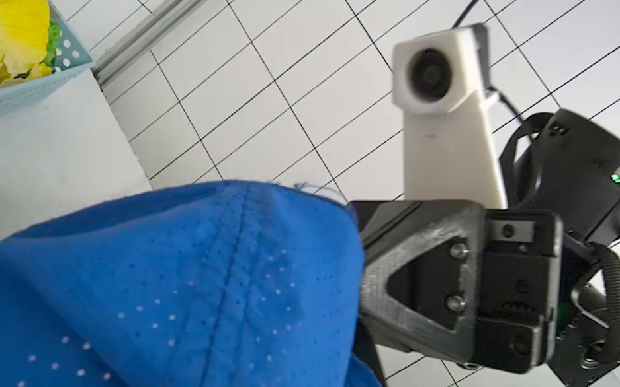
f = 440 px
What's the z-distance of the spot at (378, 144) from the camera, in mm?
It's roughly 738 mm from the lens.

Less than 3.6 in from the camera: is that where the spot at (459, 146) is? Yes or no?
No.

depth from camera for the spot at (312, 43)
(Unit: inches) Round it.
Estimated at 31 in.

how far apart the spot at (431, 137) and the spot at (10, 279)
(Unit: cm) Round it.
~19 cm

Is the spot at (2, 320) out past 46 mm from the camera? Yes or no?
Yes.

